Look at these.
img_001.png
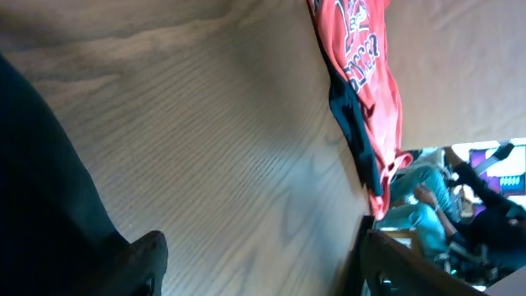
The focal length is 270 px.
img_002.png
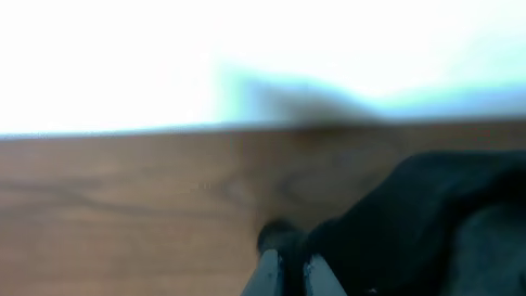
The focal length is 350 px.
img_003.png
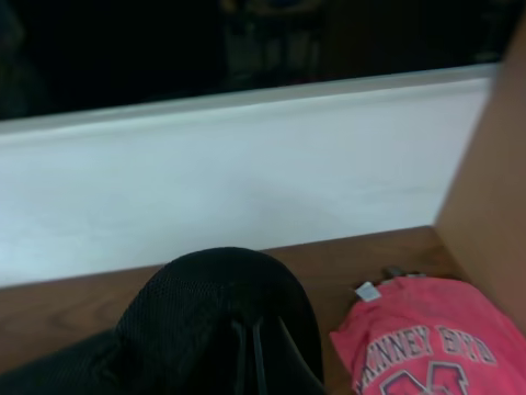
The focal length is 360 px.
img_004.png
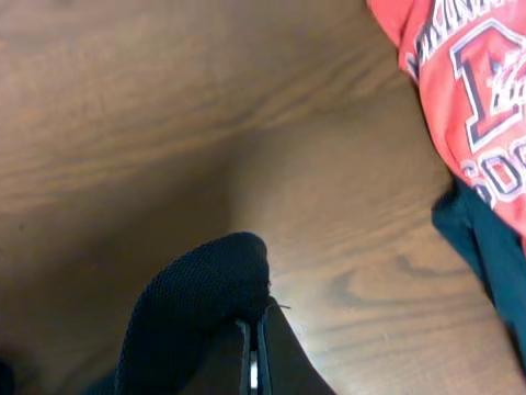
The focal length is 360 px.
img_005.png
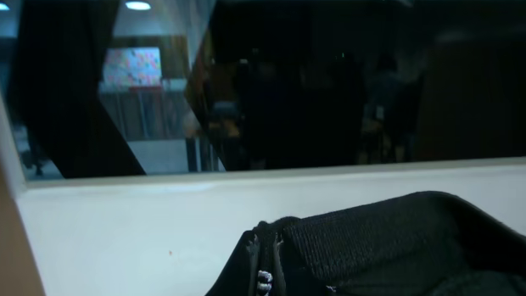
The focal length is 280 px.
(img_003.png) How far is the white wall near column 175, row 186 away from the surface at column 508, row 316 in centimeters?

Best guess: 67.1 cm.

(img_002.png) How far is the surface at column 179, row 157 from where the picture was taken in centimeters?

Roughly 53.3 cm from the viewpoint.

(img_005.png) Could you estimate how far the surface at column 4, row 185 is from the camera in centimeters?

Close to 65.8 cm.

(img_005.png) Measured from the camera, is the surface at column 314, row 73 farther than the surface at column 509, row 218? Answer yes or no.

no

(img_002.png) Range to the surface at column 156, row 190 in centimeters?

Depth: 50.6 cm.

